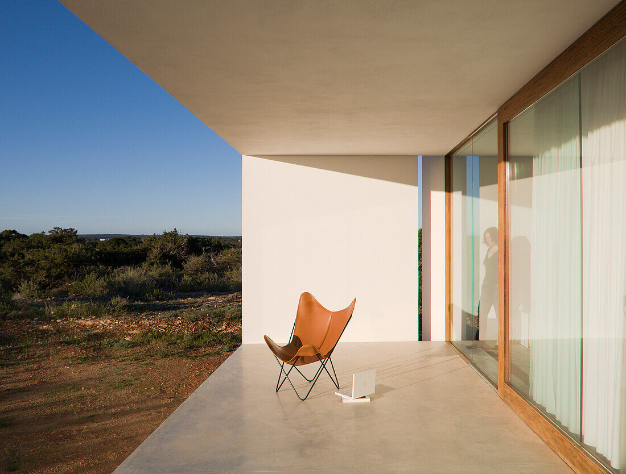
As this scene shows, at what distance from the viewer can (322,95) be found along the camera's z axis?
11.5 feet

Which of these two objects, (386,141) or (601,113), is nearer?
(601,113)

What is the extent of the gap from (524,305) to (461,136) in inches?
90.8

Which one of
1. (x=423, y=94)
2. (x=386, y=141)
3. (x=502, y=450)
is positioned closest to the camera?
(x=502, y=450)

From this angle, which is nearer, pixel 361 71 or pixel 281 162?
pixel 361 71

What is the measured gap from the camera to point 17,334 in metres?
10.4

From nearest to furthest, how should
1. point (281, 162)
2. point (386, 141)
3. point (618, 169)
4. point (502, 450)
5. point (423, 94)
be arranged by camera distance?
point (618, 169), point (502, 450), point (423, 94), point (386, 141), point (281, 162)

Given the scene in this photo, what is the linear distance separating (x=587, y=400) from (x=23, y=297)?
46.5 feet

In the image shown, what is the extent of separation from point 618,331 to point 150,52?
301 centimetres

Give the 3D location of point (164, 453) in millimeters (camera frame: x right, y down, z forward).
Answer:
(-973, 1416, 2865)

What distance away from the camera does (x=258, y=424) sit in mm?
3334

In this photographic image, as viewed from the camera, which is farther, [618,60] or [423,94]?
[423,94]

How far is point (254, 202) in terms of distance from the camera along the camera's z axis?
616 centimetres

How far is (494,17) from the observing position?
2.23 meters

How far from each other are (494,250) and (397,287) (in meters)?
2.23

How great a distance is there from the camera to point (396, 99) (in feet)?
11.8

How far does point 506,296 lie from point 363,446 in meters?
1.70

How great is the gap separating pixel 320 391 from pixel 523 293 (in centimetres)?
200

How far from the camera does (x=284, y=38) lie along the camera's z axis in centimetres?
248

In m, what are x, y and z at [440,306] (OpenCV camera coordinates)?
(1.78, 0.97, 6.13)

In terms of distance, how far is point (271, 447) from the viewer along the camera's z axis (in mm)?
2949

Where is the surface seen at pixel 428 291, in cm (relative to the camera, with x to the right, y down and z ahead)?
(167, 80, 634)

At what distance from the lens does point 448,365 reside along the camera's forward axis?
4934 mm
